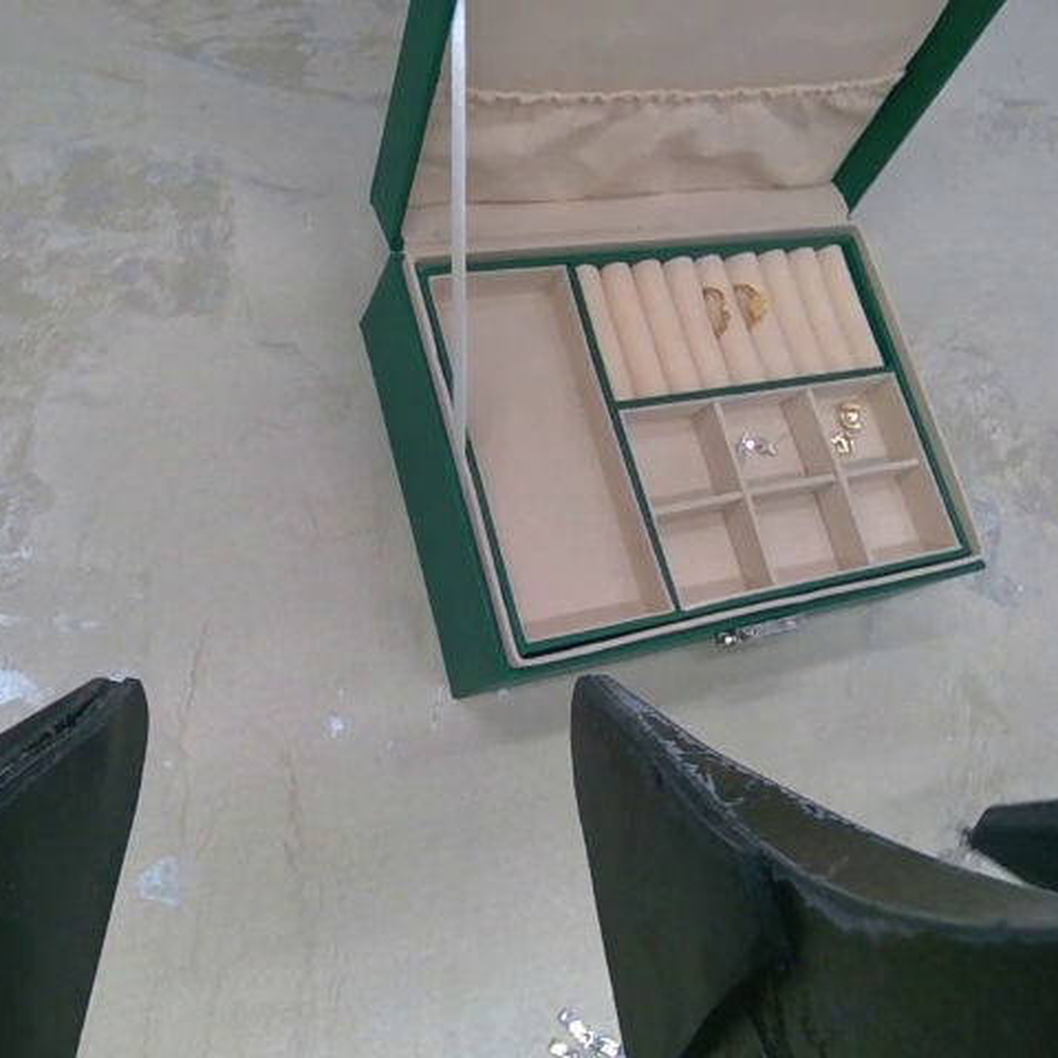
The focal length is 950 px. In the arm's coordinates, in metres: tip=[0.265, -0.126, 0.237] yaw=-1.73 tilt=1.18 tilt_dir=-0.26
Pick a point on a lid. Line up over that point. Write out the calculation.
Lid: pixel (640, 98)
Going straight down, the gripper lands at: (233, 796)
Offset right in the picture: about 0.126 m
Offset up in the picture: about 0.250 m
Picture right, in the arm's axes = (cos(yaw), sin(yaw)) = (cos(-1.73), sin(-1.73)) = (-0.159, -0.987)
Picture up, in the arm's axes = (-sin(yaw), cos(yaw)) = (0.987, -0.159)
Move = offset right * picture right + offset up * picture up = 0.126 * (-0.159, -0.987) + 0.250 * (0.987, -0.159) = (0.227, -0.164) m
New position = tip + move = (0.265, -0.126) + (0.227, -0.164) = (0.492, -0.290) m
Length of the move = sqrt(0.227^2 + (-0.164)^2) = 0.280 m
Already lined up (within 0.02 m)? 0.280 >= 0.02, so no
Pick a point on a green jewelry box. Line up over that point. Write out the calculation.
Green jewelry box: pixel (691, 486)
Going straight down, the gripper lands at: (233, 796)
Offset right in the picture: about 0.176 m
Offset up in the picture: about 0.126 m
Picture right, in the arm's axes = (cos(yaw), sin(yaw)) = (cos(-1.73), sin(-1.73)) = (-0.159, -0.987)
Picture up, in the arm's axes = (-sin(yaw), cos(yaw)) = (0.987, -0.159)
Move = offset right * picture right + offset up * picture up = 0.176 * (-0.159, -0.987) + 0.126 * (0.987, -0.159) = (0.096, -0.194) m
New position = tip + move = (0.265, -0.126) + (0.096, -0.194) = (0.361, -0.320) m
Length of the move = sqrt(0.096^2 + (-0.194)^2) = 0.216 m
Already lined up (within 0.02 m)? 0.216 >= 0.02, so no
